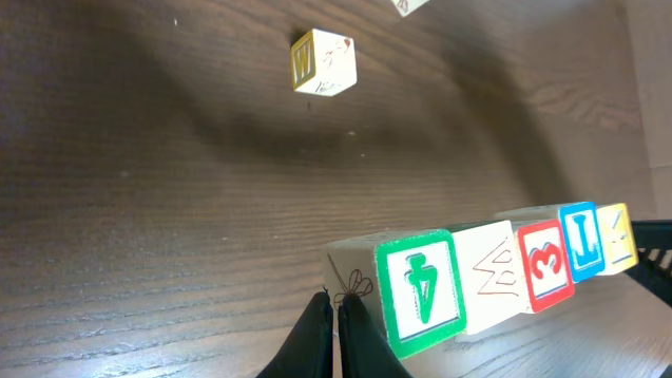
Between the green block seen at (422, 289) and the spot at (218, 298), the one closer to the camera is the green block seen at (422, 289).
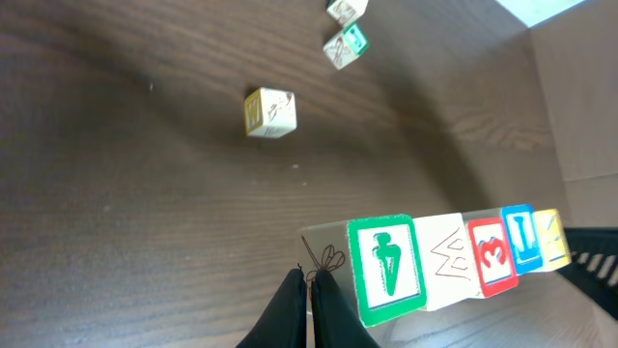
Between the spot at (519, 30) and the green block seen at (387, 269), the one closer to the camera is the green block seen at (387, 269).
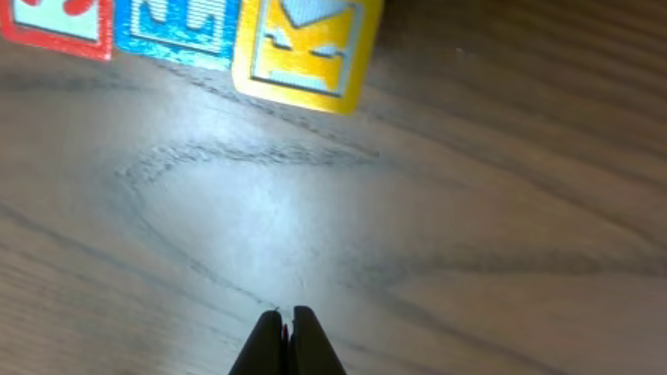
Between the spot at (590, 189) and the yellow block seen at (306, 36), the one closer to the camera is the yellow block seen at (306, 36).
